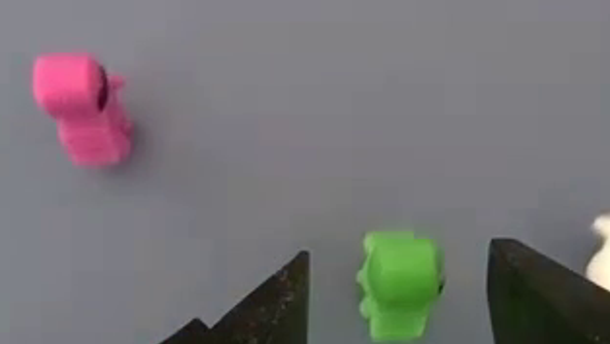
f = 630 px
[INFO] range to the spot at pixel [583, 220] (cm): 13.9
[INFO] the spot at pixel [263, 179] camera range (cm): 14.2
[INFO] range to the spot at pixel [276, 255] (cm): 13.7
